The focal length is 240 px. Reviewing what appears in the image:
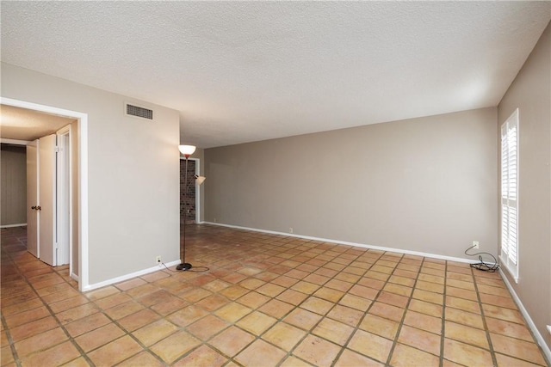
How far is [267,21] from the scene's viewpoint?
5.66 ft

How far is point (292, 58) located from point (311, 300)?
2514mm

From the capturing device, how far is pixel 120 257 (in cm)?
315

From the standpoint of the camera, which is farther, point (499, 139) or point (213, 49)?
point (499, 139)

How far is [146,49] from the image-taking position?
2.09 m

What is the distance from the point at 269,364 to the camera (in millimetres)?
1686

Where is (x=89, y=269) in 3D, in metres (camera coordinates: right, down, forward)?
(-2.24, 1.04, 2.88)

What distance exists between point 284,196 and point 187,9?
15.4 ft

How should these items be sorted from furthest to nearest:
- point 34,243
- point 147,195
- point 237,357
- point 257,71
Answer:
point 34,243 > point 147,195 > point 257,71 > point 237,357

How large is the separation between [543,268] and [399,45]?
2.10 metres

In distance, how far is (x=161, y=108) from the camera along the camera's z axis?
11.8ft

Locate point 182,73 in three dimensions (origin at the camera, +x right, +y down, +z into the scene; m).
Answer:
(-1.00, -1.18, 2.56)

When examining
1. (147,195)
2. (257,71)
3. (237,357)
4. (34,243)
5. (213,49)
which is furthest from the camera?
(34,243)

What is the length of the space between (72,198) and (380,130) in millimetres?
5048

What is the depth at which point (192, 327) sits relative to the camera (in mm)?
2141

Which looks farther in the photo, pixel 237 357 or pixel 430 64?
pixel 430 64

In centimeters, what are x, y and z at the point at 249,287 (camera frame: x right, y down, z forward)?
(-33, 129, 297)

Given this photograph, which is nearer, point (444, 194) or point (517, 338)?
point (517, 338)

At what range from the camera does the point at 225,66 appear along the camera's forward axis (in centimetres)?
241

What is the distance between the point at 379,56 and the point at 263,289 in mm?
2789

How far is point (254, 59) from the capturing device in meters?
2.27

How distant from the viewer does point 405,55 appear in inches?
86.1

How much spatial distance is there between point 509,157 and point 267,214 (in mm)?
4704
